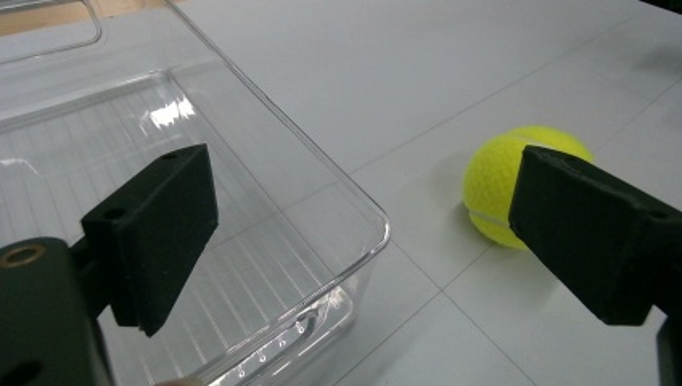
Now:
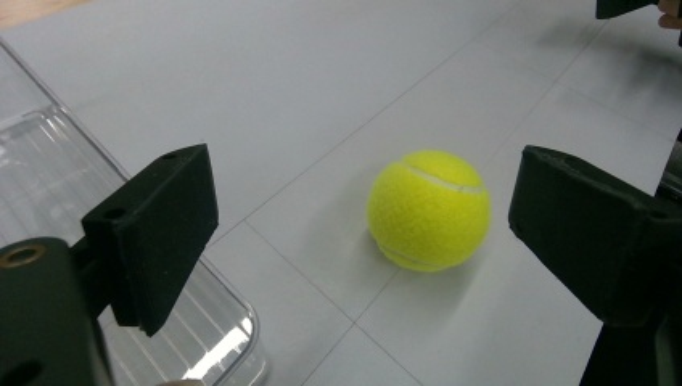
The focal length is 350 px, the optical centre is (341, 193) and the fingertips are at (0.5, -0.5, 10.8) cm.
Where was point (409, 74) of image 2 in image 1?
[498, 79]
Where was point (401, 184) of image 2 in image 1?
[510, 149]
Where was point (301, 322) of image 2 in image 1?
[388, 280]
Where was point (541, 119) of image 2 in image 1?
[639, 134]
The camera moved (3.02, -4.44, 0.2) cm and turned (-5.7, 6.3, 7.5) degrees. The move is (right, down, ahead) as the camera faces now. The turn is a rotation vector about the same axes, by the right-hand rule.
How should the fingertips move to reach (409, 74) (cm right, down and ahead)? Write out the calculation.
Match in image 1: (498, 79)
Lens distortion: small
Corrected for the turn = (498, 79) rotated by (5.7, -6.3, -7.5) degrees = (441, 27)
Shift in y = 27 − 74 = -47 px
Pixels from centre = 27 − 193 = -166 px
Depth = (focal length × move down − pixels from centre × move ahead) / shift = (350 × (-4.44) − (-166) × 0.2) / (-47) = (-1554 − (-33.2)) / (-47) = -1520.8 / (-47) = 32.4 cm
Right of the camera = (x − centre x) × depth / focal length = (409 − 341) × 32.4 / 350 = 6.3 cm
Down from the camera = (y − centre y) × depth / focal length = (74 − 193) × 32.4 / 350 = -11.0 cm
Offset = (right, down, depth) − fingertips = (6.3, -11.0, 32.4) − (0.5, -0.5, 10.8) = (5.8, -10.5, 21.6) cm
Would closing now pinch that exact spot? no
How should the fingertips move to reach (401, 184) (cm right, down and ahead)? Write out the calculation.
Match in image 1: (510, 149)
Lens distortion: small
Corrected for the turn = (510, 149) rotated by (5.7, -6.3, -7.5) degrees = (459, 97)
Shift in y = 97 − 184 = -87 px
Pixels from centre = 97 − 193 = -96 px
Depth = (focal length × move down − pixels from centre × move ahead) / shift = (350 × (-4.44) − (-96) × 0.2) / (-87) = (-1554 − (-19.2)) / (-87) = -1534.8 / (-87) = 17.6 cm
Right of the camera = (x − centre x) × depth / focal length = (401 − 341) × 17.6 / 350 = 3.0 cm
Down from the camera = (y − centre y) × depth / focal length = (184 − 193) × 17.6 / 350 = -0.5 cm
Offset = (right, down, depth) − fingertips = (3.0, -0.5, 17.6) − (0.5, -0.5, 10.8) = (2.5, 0.0, 6.8) cm
Would closing now pinch that exact spot? no
